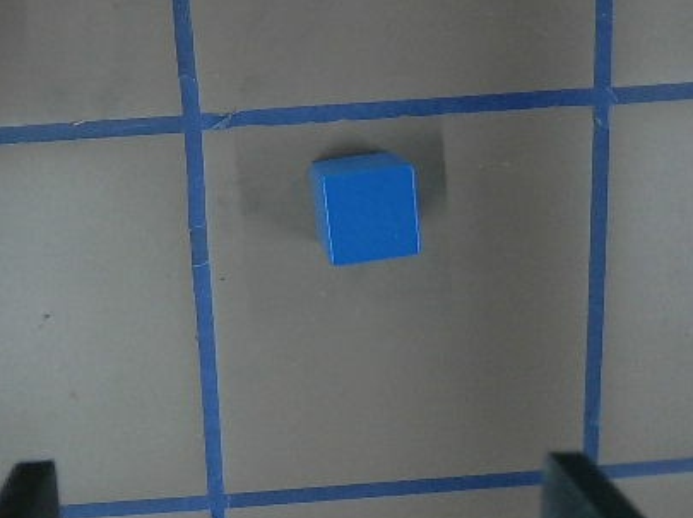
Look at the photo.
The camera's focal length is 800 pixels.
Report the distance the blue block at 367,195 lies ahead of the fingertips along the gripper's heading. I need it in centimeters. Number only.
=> 25.7
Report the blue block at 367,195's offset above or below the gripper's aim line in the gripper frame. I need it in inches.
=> 1.0 up
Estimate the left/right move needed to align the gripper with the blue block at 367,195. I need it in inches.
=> 2.2 right
